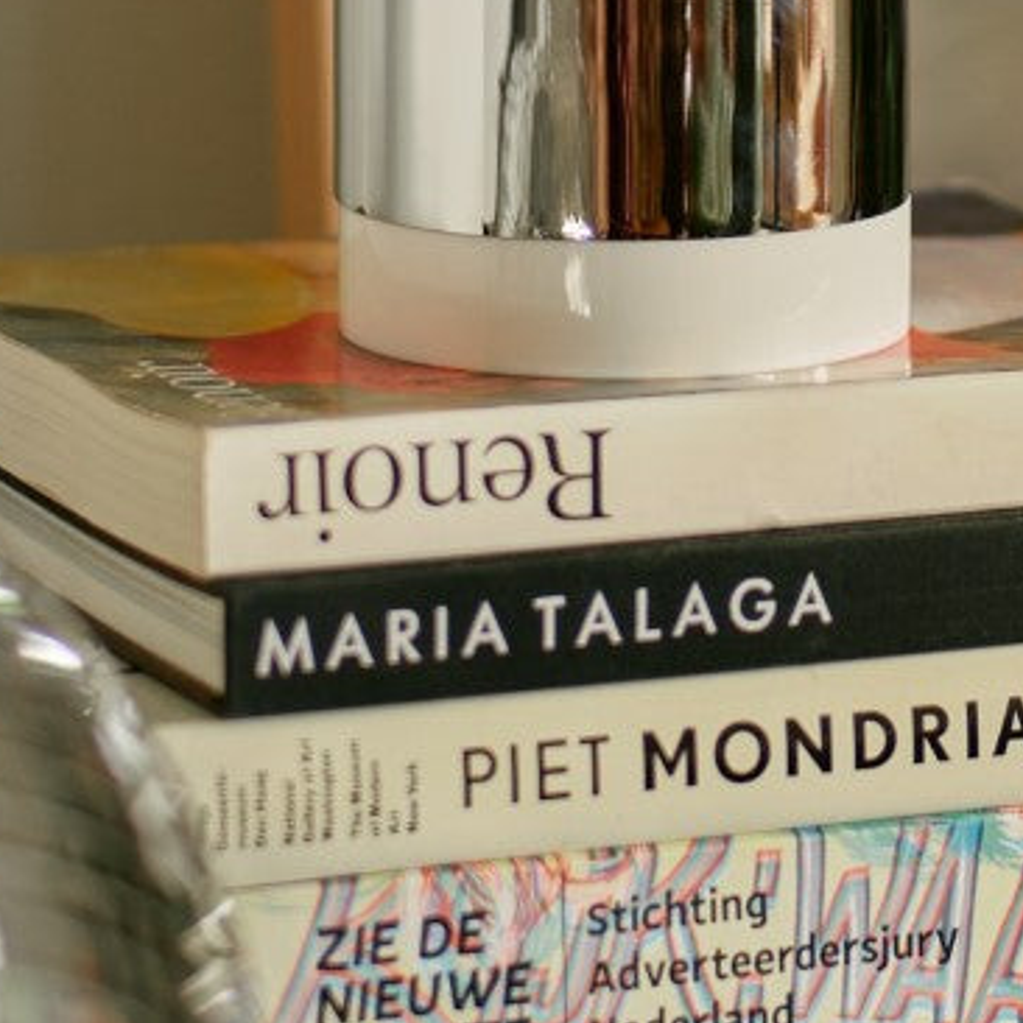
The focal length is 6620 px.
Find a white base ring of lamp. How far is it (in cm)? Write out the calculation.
Pixel: (627, 300)
Edge pixels: (336, 300), (907, 300)
Apparent span = 907 - 336 = 571 px
Actual span ≈ 10.5 cm
Distance from the camera = focal length * actual span / apparent span = 6620 * 10.5 / 571 = 121.7 cm
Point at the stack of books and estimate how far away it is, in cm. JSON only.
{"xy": [823, 915], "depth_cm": 118.2}
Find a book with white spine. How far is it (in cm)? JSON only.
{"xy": [496, 462], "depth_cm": 117.0}
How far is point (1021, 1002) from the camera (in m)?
1.195
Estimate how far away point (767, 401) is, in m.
1.186
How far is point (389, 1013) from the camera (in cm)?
115.0
